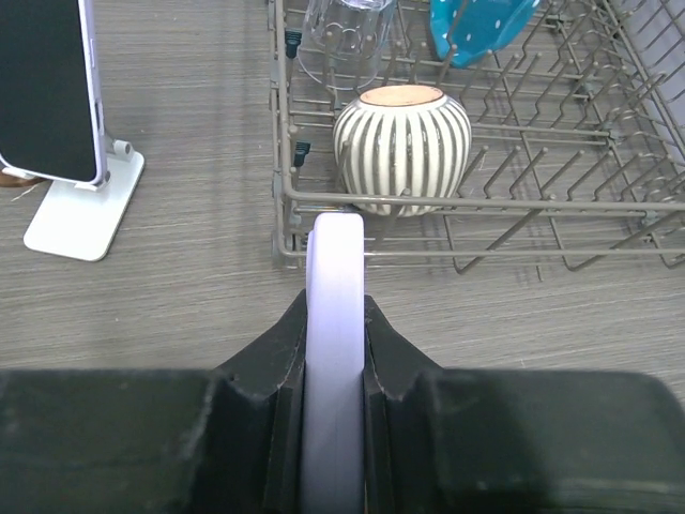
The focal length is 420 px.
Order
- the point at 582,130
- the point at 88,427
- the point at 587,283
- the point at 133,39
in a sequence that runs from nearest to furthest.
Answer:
the point at 88,427, the point at 587,283, the point at 133,39, the point at 582,130

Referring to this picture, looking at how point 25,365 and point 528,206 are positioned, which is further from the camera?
point 25,365

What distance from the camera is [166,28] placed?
0.451 meters

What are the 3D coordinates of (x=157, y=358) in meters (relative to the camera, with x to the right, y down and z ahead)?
(-0.144, 0.079, 0.322)

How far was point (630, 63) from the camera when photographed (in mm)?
537

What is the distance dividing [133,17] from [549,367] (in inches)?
21.84

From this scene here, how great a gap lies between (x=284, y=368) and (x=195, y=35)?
1.570ft

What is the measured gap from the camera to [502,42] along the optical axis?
1.221ft

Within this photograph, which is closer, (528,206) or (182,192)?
(528,206)

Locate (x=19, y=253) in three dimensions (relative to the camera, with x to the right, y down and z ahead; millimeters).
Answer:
(-265, -3, 338)

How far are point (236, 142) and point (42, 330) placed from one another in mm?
227

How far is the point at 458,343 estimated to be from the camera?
1.180 feet

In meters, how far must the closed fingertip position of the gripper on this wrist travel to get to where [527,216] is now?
0.160

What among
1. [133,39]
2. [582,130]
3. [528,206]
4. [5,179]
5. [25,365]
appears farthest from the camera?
[582,130]

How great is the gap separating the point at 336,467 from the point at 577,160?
0.453m

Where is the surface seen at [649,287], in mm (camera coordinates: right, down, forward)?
(300, 30, 407)

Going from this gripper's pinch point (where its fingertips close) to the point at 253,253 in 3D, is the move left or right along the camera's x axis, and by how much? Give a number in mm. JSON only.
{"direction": "left", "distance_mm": 76}

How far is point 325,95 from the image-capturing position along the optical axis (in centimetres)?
44.1

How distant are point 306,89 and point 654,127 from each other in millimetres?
414

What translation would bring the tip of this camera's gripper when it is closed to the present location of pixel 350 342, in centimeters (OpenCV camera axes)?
(0.4, -0.1, -6.4)

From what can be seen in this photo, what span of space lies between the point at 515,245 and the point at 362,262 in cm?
34.8

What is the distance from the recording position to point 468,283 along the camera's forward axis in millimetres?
383

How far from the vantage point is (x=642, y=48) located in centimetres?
53.5

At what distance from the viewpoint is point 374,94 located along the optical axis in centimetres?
29.8

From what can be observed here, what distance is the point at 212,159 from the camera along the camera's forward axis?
396 millimetres

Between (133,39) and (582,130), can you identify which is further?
(582,130)

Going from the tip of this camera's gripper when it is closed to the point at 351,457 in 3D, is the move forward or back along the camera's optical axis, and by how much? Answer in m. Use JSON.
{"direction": "back", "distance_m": 0.069}
